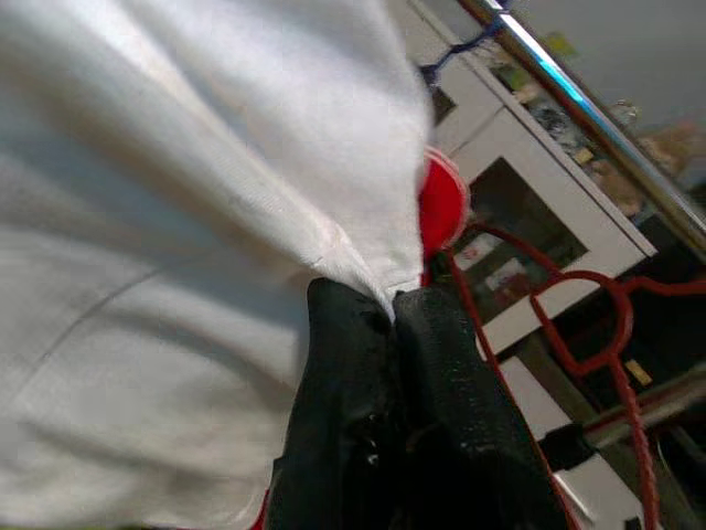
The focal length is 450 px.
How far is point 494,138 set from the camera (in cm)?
86.0

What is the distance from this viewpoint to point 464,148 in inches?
34.90

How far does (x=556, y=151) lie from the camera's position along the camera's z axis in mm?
823

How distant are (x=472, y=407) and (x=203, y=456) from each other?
0.093 meters

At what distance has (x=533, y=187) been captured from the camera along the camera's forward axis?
0.852 meters

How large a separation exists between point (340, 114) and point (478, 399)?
0.198 feet

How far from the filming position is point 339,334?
0.229 feet

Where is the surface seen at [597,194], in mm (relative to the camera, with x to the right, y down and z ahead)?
(448, -115, 803)

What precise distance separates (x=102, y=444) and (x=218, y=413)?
3.1cm

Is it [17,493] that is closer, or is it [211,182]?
[211,182]

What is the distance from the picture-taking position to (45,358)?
10.3cm

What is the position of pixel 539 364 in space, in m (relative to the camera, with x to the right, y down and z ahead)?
(0.406, 0.230, 0.951)

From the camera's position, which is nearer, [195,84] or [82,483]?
[195,84]

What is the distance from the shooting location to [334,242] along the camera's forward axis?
0.083 m

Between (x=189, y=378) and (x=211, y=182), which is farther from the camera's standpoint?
(x=189, y=378)

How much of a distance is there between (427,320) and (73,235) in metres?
0.073

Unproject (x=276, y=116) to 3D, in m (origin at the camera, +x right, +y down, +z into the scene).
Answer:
(-0.014, -0.027, 0.085)

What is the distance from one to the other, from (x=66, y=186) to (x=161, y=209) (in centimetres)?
1.8

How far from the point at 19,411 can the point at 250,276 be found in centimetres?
7.0

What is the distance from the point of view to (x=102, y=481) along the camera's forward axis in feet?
0.398

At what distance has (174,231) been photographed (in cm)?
8.7
